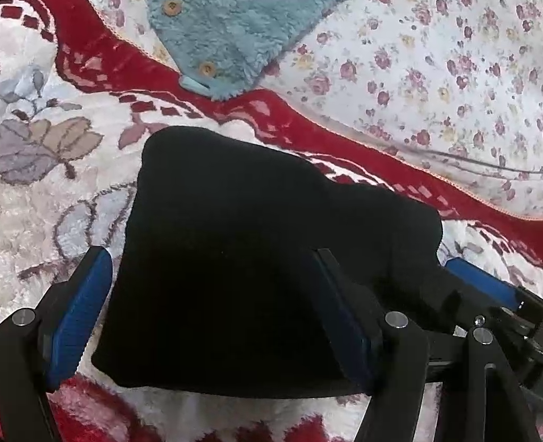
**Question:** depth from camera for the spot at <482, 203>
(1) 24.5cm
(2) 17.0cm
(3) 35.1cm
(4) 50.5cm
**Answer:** 4

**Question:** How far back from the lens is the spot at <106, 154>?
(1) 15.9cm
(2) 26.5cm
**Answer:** 2

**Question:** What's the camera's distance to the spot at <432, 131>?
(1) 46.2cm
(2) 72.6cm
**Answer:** 1

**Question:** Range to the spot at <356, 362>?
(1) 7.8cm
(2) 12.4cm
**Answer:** 1

